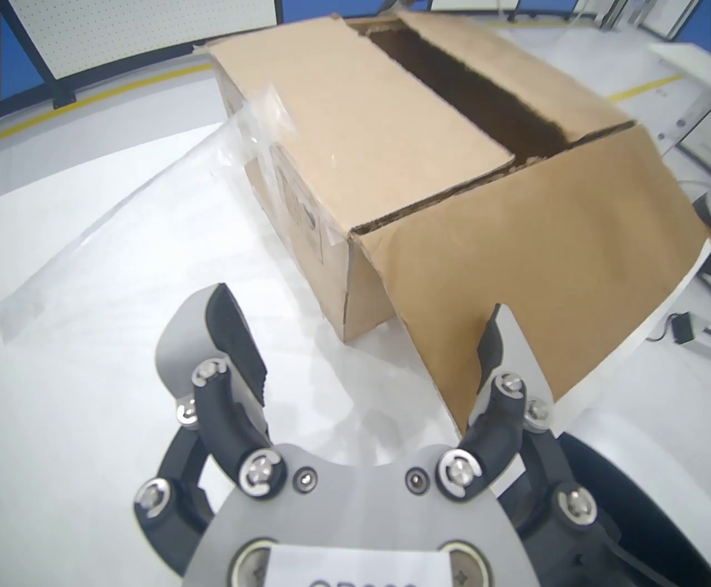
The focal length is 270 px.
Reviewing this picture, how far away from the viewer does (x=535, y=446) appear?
0.244 feet

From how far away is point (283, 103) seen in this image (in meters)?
0.17

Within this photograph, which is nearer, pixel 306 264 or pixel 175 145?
pixel 306 264

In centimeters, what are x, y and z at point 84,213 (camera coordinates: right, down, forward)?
(-34.6, -10.1, 30.9)

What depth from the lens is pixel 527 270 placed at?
0.464 ft

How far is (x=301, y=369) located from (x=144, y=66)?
2.49m

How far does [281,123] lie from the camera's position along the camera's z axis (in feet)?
0.52

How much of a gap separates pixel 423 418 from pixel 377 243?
0.600ft

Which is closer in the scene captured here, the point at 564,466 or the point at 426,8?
the point at 564,466

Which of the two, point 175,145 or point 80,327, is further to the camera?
point 175,145

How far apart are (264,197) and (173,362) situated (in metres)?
0.24

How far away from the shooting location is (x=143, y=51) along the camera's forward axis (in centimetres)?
149.0

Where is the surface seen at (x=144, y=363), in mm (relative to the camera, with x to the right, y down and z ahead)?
(-202, 65, 237)

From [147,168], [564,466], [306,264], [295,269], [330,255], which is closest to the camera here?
[564,466]

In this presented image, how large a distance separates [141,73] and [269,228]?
2.29 m

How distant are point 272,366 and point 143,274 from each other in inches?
7.08

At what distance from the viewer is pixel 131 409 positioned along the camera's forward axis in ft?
0.72

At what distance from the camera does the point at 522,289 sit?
5.44 inches

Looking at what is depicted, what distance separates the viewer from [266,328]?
0.26 m

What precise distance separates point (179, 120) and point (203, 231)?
5.251ft

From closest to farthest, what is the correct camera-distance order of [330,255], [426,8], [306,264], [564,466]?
[564,466], [330,255], [306,264], [426,8]

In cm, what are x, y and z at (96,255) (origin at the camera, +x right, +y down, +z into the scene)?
(-30.0, -4.3, 28.4)

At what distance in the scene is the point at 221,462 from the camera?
0.06 m
